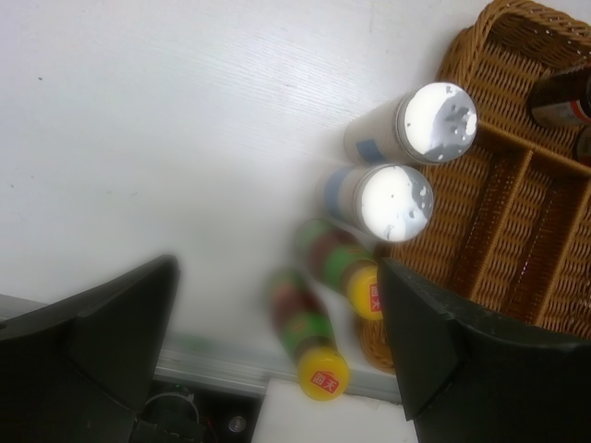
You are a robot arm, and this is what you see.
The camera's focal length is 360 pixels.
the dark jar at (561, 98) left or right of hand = right
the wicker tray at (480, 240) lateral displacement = right 0.217 m
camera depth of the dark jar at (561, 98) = 0.371 m
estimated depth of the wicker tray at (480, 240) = 0.399 m
